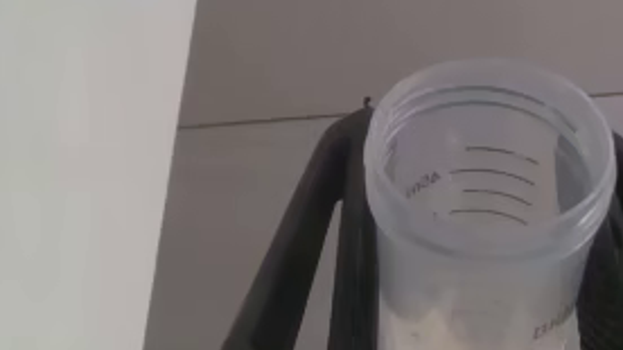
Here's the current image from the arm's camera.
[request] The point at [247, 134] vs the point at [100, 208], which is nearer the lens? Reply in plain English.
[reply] In this photo, of the point at [247, 134] and the point at [100, 208], the one closer to the camera is the point at [100, 208].
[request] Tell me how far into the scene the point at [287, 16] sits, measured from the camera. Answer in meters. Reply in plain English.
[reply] As far as I can tell, the point at [287, 16] is 1.23 meters from the camera.
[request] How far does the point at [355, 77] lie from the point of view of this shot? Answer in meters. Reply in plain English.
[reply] In this image, the depth of the point at [355, 77] is roughly 1.19 meters.
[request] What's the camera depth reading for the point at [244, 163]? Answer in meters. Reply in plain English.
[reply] Along the camera's viewing axis, the point at [244, 163] is 1.24 meters out.
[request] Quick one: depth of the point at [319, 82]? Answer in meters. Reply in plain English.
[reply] The point at [319, 82] appears at a camera distance of 1.22 meters.
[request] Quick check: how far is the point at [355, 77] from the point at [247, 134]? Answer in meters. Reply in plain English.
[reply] Between the point at [355, 77] and the point at [247, 134], the distance is 0.21 meters.
